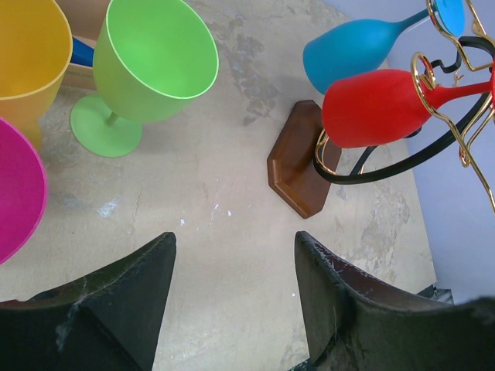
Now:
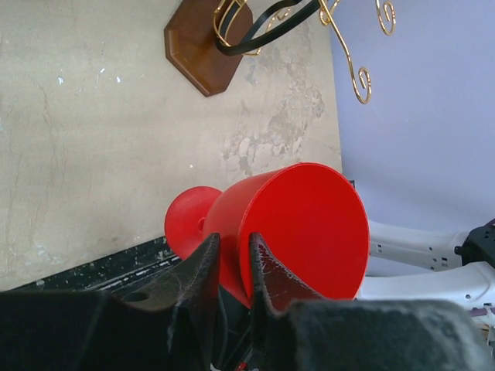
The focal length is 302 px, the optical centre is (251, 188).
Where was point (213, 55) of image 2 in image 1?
[311, 178]
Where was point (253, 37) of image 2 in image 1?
[360, 165]
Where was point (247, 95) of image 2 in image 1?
[340, 211]
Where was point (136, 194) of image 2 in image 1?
[243, 333]
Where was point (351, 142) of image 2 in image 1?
[442, 246]
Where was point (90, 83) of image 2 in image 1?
[206, 221]
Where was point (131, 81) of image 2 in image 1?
[240, 213]
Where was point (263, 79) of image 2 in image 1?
[352, 193]
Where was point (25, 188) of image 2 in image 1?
hidden
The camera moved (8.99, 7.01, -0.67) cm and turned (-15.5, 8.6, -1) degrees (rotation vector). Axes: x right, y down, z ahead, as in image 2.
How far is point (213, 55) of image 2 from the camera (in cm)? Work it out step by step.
In image 1: (311, 178)
Lens distortion: small
Corrected for the turn = (311, 178) rotated by (15.5, -8.6, 1) degrees = (267, 95)
Parallax in x = 267 - 213 = 54 px
Pixels from centre = 267 - 251 = 16 px
Depth = (focal length * move right - pixels from centre * move ahead) / parallax = (302 * 8.99 - 16 * (-0.67)) / 54 = (2714.98 - (-10.72)) / 54 = 2725.7 / 54 = 50.5 cm
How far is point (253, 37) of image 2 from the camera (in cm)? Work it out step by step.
In image 1: (360, 165)
Lens distortion: small
Corrected for the turn = (360, 165) rotated by (15.5, -8.6, 1) degrees = (317, 83)
Parallax in x = 317 - 253 = 64 px
Pixels from centre = 317 - 251 = 66 px
Depth = (focal length * move right - pixels from centre * move ahead) / parallax = (302 * 8.99 - 66 * (-0.67)) / 64 = (2714.98 - (-44.22)) / 64 = 2759.2 / 64 = 43.1 cm
